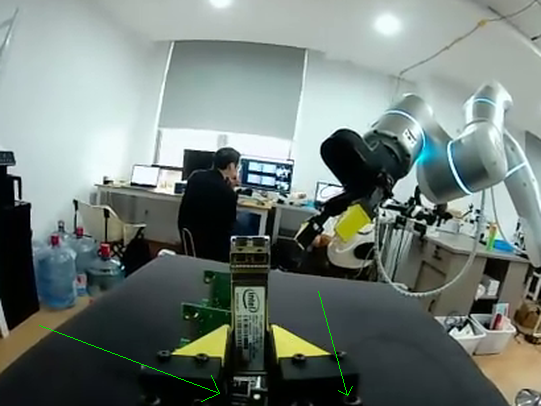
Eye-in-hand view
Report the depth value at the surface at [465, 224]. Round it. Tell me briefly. Maybe 248 centimeters.
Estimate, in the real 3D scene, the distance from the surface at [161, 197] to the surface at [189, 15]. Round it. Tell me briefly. Just about 189 centimeters.
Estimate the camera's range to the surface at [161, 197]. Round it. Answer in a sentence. It's about 242 centimeters away.
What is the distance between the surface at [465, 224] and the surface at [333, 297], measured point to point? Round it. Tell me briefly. About 273 centimeters apart.
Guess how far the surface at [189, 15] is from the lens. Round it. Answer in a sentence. It's 227 centimeters away.
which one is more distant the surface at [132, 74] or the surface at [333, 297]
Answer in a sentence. My answer is the surface at [132, 74].
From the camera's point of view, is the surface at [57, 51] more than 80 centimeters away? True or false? true
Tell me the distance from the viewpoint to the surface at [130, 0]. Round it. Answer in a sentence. I'd estimate 183 centimeters.
